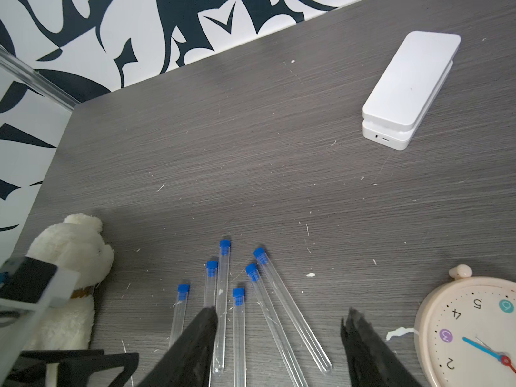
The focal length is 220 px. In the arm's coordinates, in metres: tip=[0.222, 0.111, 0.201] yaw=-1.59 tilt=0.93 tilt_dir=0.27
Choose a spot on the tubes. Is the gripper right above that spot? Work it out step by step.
Tubes: at (239, 334)
Where the gripper would land: (344, 305)
Gap right in the picture ≈ -0.138 m
Gap up in the picture ≈ -0.036 m
Picture right, in the arm's axes = (cos(yaw), sin(yaw)) = (cos(-1.59), sin(-1.59)) = (-0.019, -1.000)
Picture up, in the arm's axes = (-sin(yaw), cos(yaw)) = (1.000, -0.019)
Move = gap right × picture right + gap up × picture up = -0.138 × (-0.019, -1.000) + (-0.036) × (1.000, -0.019) = (-0.033, 0.139) m
Target = tip + move = (0.222, 0.111) + (-0.033, 0.139) = (0.189, 0.250) m
Distance to move = √((-0.033)² + 0.139²) = 0.143 m
Lined up (within 0.02 m)? 0.143 ≥ 0.02, so no
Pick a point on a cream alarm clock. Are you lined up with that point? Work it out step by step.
Cream alarm clock: at (510, 334)
Where the gripper would land: (344, 305)
Gap right in the picture ≈ 0.142 m
Gap up in the picture ≈ -0.017 m
Picture right, in the arm's axes = (cos(yaw), sin(yaw)) = (cos(-1.59), sin(-1.59)) = (-0.019, -1.000)
Picture up, in the arm's axes = (-sin(yaw), cos(yaw)) = (1.000, -0.019)
Move = gap right × picture right + gap up × picture up = 0.142 × (-0.019, -1.000) + (-0.017) × (1.000, -0.019) = (-0.020, -0.142) m
Target = tip + move = (0.222, 0.111) + (-0.020, -0.142) = (0.202, -0.031) m
Distance to move = √((-0.020)² + (-0.142)²) = 0.143 m
Lined up (within 0.02 m)? 0.143 ≥ 0.02, so no
